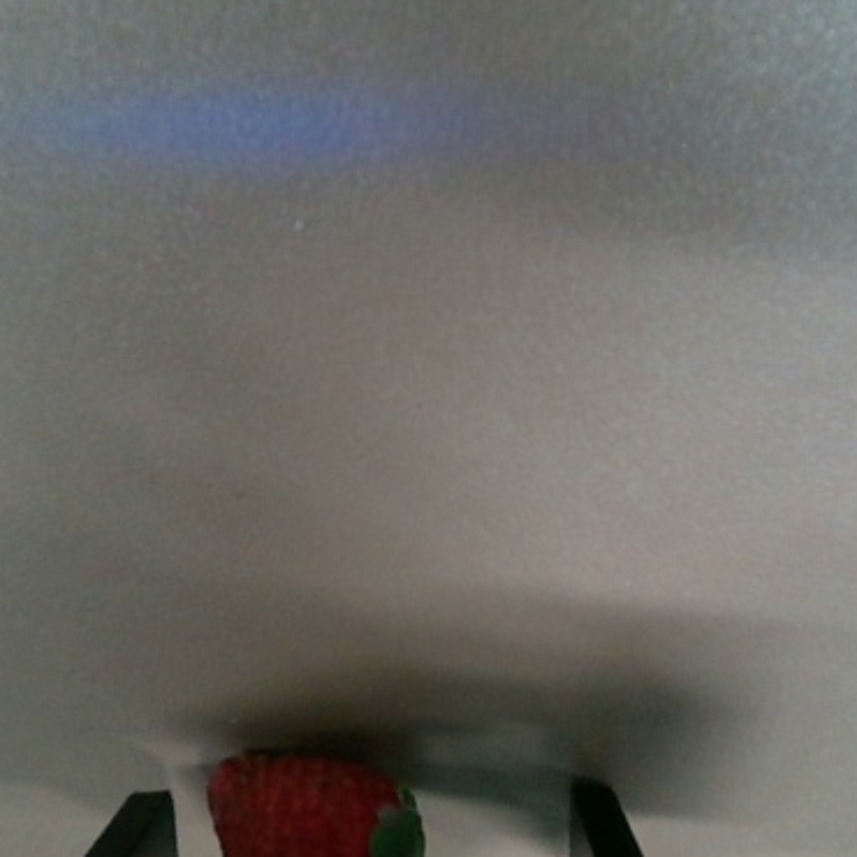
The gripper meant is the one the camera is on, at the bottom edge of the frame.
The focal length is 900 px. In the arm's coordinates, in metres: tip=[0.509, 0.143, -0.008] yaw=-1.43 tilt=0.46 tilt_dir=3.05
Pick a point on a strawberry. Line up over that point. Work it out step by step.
Strawberry: pixel (320, 834)
Spot straight below the gripper: (373, 823)
Offset right in the picture ≈ -0.004 m
Offset up in the picture ≈ 0.023 m
Picture right, in the arm's axes = (cos(yaw), sin(yaw)) = (cos(-1.43), sin(-1.43)) = (0.140, -0.990)
Picture up, in the arm's axes = (-sin(yaw), cos(yaw)) = (0.990, 0.140)
Move = offset right × picture right + offset up × picture up = -0.004 × (0.140, -0.990) + 0.023 × (0.990, 0.140) = (0.022, 0.007) m
Goal = tip + move = (0.509, 0.143) + (0.022, 0.007) = (0.531, 0.150) m
Distance to move = √(0.022² + 0.007²) = 0.023 m
Lined up already (within 0.02 m)? 0.023 ≥ 0.02, so no
